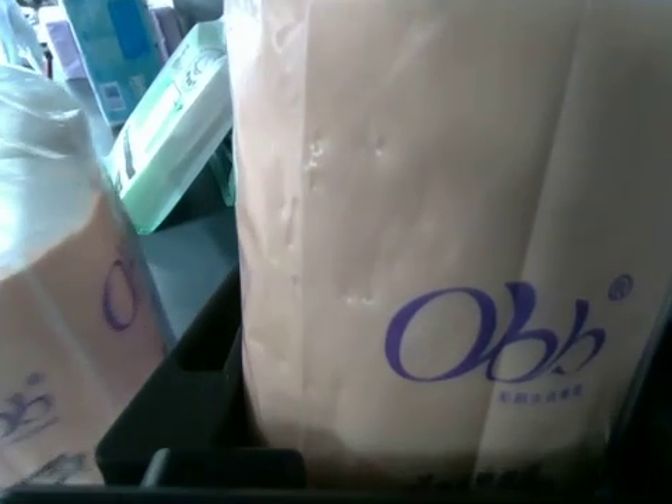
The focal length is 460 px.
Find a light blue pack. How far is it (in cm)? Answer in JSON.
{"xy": [111, 23], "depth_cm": 60.4}
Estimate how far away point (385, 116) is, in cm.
5.3
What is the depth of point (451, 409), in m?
0.07
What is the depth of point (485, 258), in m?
0.06
